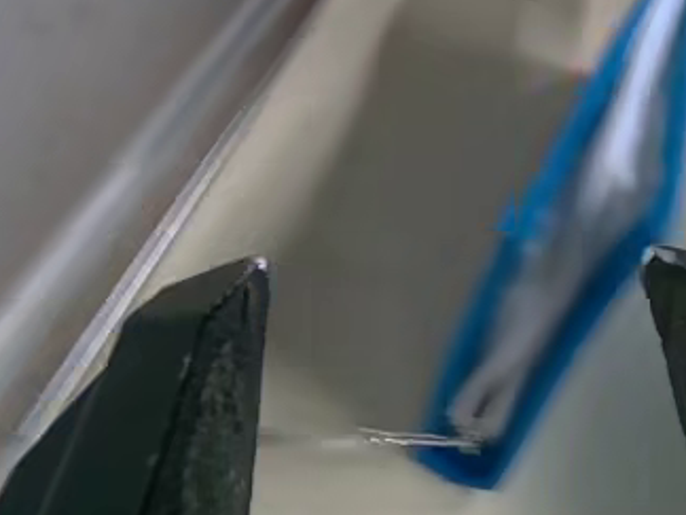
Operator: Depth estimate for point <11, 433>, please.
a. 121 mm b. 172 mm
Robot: b. 172 mm
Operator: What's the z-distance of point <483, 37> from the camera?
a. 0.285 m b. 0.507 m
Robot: a. 0.285 m
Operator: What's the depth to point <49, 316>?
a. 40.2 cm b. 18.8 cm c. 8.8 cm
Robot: b. 18.8 cm
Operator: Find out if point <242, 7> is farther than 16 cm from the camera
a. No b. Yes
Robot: b. Yes
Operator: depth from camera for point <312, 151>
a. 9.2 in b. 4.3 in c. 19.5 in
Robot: a. 9.2 in
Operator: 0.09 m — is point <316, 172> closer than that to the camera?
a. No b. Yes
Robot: a. No
